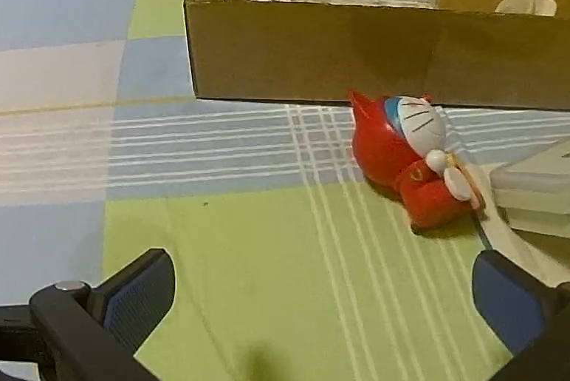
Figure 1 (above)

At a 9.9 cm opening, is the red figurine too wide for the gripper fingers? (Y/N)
N

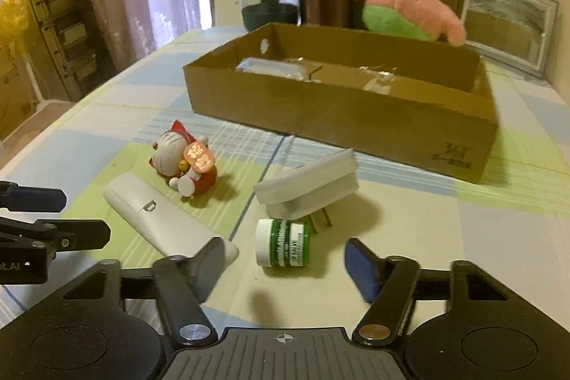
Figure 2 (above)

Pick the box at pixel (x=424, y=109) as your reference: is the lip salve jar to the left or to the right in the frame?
Left

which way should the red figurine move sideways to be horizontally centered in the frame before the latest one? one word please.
Left

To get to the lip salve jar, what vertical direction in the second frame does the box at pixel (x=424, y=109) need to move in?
Down

